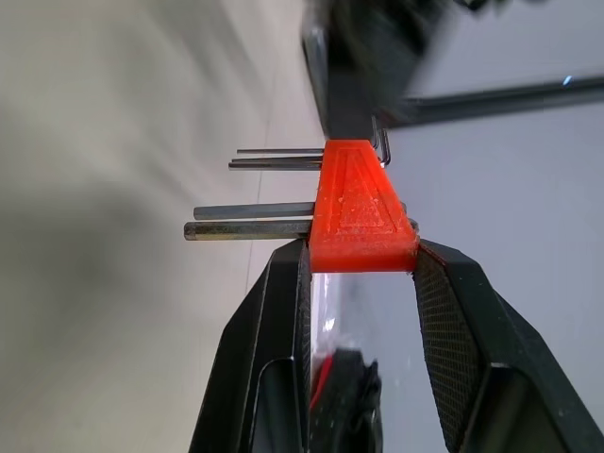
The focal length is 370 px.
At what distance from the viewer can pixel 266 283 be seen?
7.4 cm

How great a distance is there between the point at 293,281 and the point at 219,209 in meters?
0.044

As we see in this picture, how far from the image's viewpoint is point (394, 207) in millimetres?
105

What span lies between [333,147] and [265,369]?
8.7cm

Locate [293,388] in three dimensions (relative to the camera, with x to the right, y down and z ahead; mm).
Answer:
(0, 27, 62)

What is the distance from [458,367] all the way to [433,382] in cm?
1.3

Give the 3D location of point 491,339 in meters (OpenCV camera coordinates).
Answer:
(0.032, 0.019, 0.061)

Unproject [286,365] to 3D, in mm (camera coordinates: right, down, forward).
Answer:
(-1, 23, 61)

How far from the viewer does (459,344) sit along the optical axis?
6.6 centimetres

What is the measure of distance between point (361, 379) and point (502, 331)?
0.539 metres

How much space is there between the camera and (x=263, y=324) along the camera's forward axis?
0.066m

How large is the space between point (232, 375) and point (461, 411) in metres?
0.041

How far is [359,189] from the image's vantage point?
11.0 cm

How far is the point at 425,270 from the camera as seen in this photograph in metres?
0.086

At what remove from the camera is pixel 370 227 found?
3.84 inches

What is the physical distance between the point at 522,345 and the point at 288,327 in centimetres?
3.9

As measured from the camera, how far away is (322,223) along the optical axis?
0.100 m

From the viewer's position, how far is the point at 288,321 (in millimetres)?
66
